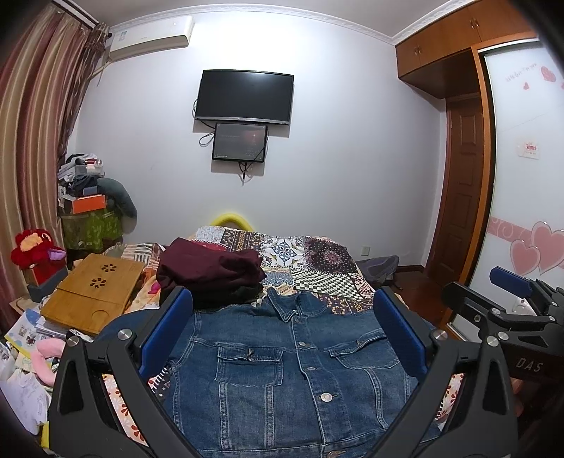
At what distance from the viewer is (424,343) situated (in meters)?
0.062

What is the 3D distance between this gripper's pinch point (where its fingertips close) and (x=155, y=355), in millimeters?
85

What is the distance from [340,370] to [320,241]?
820mm

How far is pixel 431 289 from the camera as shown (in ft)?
5.777

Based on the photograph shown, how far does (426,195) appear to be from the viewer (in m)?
1.934

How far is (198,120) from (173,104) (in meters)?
0.283

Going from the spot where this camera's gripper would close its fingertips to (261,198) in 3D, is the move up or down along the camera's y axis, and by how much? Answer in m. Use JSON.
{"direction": "up", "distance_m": 0.263}

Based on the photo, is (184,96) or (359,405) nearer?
(359,405)

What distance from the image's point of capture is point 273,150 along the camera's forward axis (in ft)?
5.284

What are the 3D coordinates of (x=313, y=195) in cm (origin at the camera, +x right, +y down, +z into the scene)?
(25.3, -26.9, 175.8)

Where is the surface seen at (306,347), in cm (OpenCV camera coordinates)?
(5.1, 25.8, 41.2)

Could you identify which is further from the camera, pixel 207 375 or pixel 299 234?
pixel 299 234

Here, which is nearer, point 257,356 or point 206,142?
point 257,356

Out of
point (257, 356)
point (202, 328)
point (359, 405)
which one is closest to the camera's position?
point (359, 405)

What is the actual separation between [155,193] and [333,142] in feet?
5.006

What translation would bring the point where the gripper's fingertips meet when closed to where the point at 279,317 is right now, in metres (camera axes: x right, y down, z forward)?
(-0.009, 0.197, 0.397)

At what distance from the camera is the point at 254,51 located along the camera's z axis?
1343 millimetres

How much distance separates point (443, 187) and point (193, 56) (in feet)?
8.909

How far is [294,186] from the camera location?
1.713m

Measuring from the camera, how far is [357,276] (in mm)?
887

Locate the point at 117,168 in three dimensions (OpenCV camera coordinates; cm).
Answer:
(-141.9, -51.2, 141.7)

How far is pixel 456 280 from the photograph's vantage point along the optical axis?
1.545 m

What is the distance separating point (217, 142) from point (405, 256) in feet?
7.054

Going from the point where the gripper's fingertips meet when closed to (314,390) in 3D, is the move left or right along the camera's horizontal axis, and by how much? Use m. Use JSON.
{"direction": "right", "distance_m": 0.045}

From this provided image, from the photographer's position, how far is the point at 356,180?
5.825ft

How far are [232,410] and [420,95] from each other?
2.645 meters

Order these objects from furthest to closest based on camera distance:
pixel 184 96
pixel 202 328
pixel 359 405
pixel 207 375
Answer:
1. pixel 184 96
2. pixel 202 328
3. pixel 207 375
4. pixel 359 405
